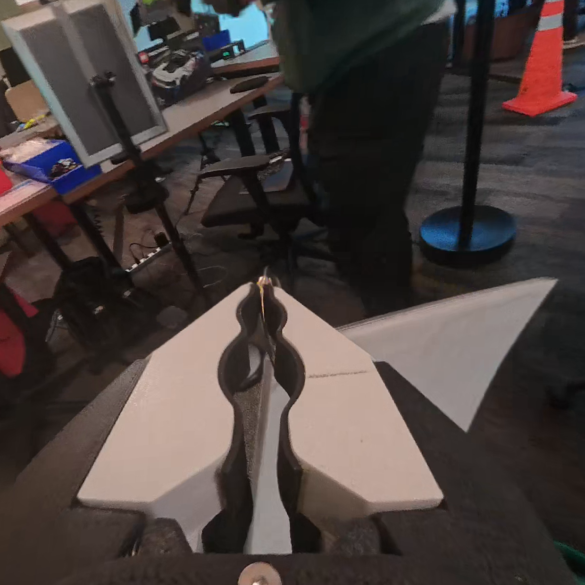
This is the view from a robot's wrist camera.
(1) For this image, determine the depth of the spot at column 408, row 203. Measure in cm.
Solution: The z-distance from the camera to the spot at column 408, row 203 is 215.6 cm.
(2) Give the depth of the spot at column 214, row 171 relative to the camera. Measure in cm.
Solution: From the viewpoint of this photo, the spot at column 214, row 171 is 123.9 cm away.
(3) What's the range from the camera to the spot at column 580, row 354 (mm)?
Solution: The depth of the spot at column 580, row 354 is 1224 mm.
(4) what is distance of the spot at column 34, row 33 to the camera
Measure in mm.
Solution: Measured from the camera, the spot at column 34, row 33 is 820 mm away.
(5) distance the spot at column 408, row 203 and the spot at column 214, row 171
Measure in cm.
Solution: Measured in 3D, the distance from the spot at column 408, row 203 to the spot at column 214, row 171 is 126.3 cm.
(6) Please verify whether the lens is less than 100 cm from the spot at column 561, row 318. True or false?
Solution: false
